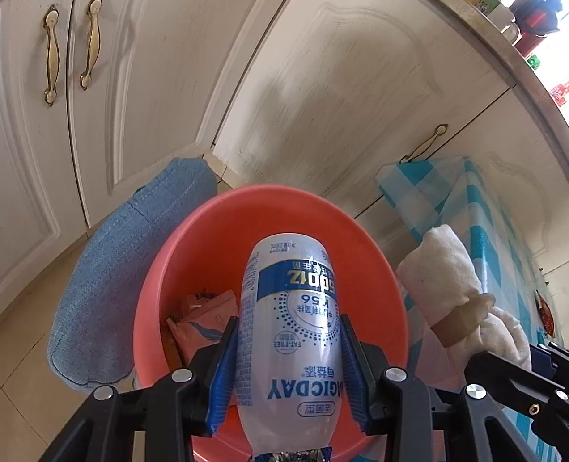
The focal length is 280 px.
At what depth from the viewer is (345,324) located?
103 millimetres

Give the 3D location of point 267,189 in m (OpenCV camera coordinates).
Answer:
(-0.014, -0.033, 0.214)

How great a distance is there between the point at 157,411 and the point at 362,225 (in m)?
0.638

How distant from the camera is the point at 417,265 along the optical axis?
120mm

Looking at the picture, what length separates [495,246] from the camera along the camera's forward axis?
0.787 ft

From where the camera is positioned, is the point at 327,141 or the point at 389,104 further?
the point at 327,141

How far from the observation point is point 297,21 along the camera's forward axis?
17.02 inches

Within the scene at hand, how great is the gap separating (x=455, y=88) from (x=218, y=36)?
0.425 m

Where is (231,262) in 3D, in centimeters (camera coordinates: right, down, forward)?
(-5.7, 3.4, 29.1)

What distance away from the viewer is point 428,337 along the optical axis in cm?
19.3

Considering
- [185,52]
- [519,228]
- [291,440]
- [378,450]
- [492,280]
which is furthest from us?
[519,228]

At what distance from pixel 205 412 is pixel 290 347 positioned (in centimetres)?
3.6

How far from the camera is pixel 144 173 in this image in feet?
1.837

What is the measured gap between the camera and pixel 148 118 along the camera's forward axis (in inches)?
16.82

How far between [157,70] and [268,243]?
402 mm

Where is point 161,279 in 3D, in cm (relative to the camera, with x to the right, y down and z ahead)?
(-6.8, 2.6, 13.8)

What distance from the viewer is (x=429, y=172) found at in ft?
1.506

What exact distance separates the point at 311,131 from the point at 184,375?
0.575 meters

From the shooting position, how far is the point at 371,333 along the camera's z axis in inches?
9.58

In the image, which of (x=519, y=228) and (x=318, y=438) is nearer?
(x=318, y=438)

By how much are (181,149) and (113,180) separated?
0.205m

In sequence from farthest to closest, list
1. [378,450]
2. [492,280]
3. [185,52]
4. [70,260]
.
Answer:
[70,260] → [185,52] → [492,280] → [378,450]

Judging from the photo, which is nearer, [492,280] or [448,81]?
[492,280]
